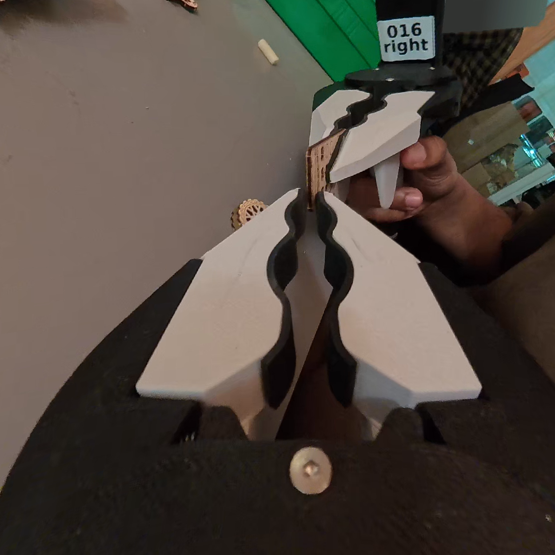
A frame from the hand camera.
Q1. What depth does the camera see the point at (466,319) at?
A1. Looks like 3.0 in.

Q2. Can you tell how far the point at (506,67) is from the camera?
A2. Somewhere near 81.0 in.

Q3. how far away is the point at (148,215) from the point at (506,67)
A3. My estimate is 111.1 in.

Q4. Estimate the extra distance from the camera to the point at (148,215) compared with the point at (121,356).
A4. Roughly 4.0 in.

